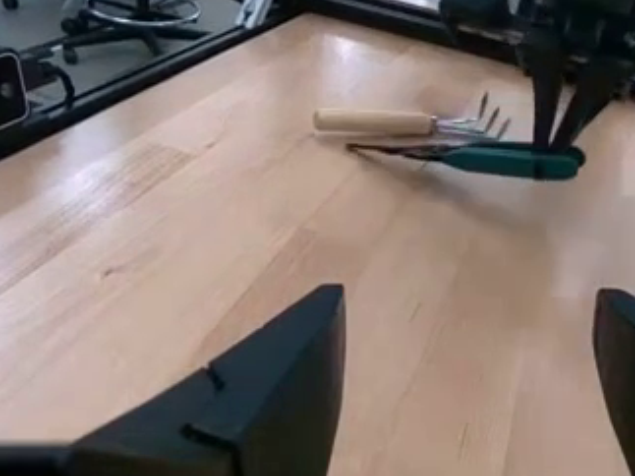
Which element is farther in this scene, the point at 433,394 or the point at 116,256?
the point at 116,256

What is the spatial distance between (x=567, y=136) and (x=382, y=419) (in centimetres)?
22.5

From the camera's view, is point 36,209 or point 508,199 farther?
point 508,199

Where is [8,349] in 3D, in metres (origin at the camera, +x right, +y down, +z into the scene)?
(-0.126, 0.046, 0.290)

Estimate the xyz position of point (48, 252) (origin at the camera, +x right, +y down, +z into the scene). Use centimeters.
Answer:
(-13.2, 0.7, 34.4)

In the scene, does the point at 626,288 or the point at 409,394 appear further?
the point at 626,288

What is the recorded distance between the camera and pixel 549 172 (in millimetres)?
390

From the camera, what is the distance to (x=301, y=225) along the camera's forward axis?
38.3 cm

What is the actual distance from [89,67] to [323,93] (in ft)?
7.714

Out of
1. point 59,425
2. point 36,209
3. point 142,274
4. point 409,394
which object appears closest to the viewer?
point 59,425

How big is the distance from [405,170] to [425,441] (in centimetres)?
23.1

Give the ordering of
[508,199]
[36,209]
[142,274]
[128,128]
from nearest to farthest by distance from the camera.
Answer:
[142,274], [36,209], [508,199], [128,128]

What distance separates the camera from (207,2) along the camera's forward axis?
3.274 meters

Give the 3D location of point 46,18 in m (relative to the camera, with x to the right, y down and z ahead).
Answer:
(-1.216, -1.002, 3.068)

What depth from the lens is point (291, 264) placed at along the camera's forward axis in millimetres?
350

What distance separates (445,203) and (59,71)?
0.931 ft

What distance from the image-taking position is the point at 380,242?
37.4cm

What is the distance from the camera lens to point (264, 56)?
0.609 m

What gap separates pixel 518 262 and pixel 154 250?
0.668 feet

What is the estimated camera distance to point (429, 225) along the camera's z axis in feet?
1.294

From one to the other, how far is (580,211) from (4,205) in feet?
1.165

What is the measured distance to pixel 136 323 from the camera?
1.006ft

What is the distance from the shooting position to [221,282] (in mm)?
334
